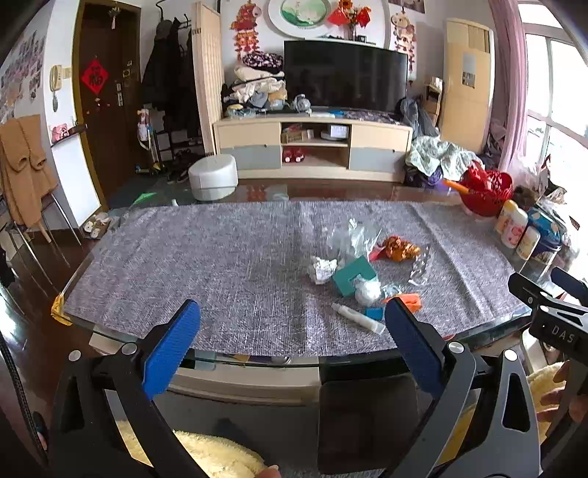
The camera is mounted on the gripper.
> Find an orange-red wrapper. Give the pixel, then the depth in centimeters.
(401, 250), 38 cm
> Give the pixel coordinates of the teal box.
(354, 275)
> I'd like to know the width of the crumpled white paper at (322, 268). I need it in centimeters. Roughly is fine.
4
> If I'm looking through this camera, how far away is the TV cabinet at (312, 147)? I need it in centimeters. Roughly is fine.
174
